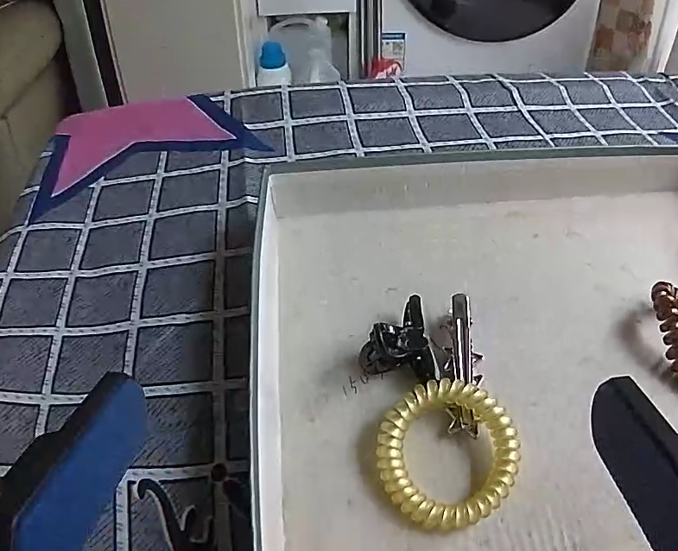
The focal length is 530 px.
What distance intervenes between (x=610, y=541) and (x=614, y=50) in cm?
146.9

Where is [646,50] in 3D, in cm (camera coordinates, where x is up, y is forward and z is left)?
(62.4, 123.3, -87.4)

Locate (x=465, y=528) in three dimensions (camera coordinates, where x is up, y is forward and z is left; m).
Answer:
(-0.093, 0.174, -0.044)

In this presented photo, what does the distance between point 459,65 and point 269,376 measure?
1.224m

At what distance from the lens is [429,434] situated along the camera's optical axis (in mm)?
201

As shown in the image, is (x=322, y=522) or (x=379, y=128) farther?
(x=379, y=128)

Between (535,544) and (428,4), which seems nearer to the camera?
(535,544)

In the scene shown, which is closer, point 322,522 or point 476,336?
point 322,522

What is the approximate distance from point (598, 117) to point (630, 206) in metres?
0.113

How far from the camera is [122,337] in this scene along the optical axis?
243 mm

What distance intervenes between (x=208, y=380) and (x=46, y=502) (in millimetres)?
156

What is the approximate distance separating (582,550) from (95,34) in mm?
1075

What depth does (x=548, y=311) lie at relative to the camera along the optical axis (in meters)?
0.239

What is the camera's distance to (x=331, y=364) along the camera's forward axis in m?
0.227

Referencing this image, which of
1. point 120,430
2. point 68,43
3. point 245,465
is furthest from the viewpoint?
point 68,43

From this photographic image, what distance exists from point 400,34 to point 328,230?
1.068 meters

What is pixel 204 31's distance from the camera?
893 mm

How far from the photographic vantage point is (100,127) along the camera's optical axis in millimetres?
366

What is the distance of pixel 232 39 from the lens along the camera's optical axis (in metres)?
0.911

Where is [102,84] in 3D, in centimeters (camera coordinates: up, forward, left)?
(38.0, 96.7, 49.2)

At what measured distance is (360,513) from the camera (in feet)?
0.597

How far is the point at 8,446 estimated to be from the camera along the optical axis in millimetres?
201

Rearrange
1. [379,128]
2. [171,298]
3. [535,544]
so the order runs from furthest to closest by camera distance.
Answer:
[379,128] → [171,298] → [535,544]
